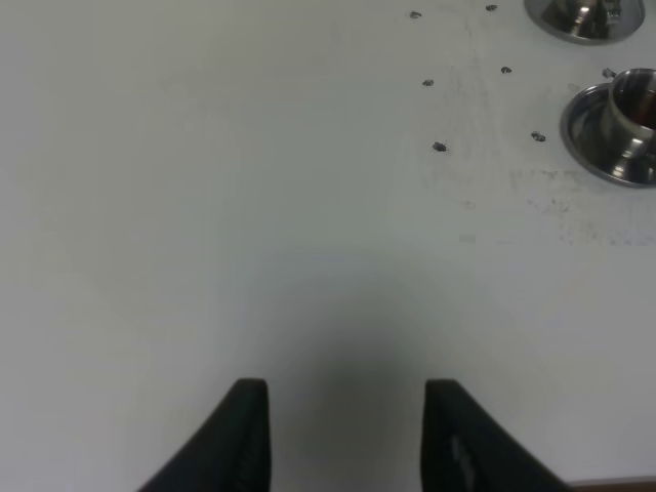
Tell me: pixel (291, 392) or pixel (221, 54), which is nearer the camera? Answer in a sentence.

Pixel (291, 392) sits closer.

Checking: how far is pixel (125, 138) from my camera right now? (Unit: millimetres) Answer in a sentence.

It's about 439 mm away.

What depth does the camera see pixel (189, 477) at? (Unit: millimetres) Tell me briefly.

Around 94 mm.

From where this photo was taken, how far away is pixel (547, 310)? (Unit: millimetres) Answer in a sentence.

It's about 365 mm away.

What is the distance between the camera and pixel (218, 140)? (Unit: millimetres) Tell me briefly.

Roughly 436 mm from the viewpoint.

